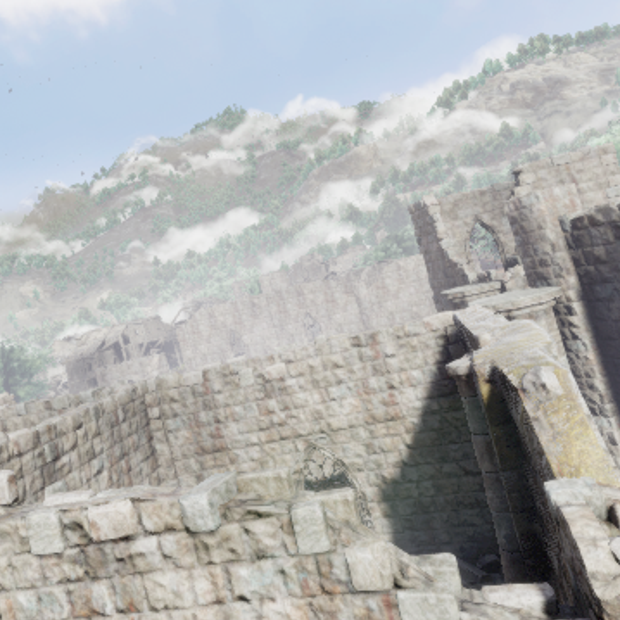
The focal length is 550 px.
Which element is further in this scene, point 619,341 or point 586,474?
point 619,341

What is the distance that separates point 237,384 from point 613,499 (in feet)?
36.5

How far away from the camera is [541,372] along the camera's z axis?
8.21 m

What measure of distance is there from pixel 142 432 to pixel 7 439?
5518 millimetres

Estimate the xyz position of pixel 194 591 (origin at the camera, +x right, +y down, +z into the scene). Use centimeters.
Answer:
(-131, 305, 627)

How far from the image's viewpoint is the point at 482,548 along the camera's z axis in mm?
15443

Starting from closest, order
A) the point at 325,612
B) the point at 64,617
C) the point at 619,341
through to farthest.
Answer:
the point at 325,612 < the point at 64,617 < the point at 619,341

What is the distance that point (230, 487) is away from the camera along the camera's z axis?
6.50 metres

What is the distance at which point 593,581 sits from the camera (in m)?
5.32

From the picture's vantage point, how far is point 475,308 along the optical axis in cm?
1429

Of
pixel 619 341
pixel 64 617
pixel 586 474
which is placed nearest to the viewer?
pixel 64 617

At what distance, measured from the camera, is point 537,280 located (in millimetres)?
16215

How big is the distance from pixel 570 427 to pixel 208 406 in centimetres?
1056

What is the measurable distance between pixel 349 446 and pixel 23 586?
1017 cm

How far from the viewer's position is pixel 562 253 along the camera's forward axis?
15.4m

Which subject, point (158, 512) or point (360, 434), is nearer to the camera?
point (158, 512)

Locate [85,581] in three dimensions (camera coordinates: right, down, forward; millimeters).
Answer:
(-2639, 3131, 6472)

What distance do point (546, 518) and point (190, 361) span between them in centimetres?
5256

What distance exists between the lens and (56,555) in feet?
21.3

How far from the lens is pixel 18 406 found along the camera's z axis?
17.2 metres

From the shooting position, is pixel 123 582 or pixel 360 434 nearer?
pixel 123 582

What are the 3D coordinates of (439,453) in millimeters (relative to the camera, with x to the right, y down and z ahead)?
(3205, 3624, 15348)

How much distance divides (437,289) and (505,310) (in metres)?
12.0
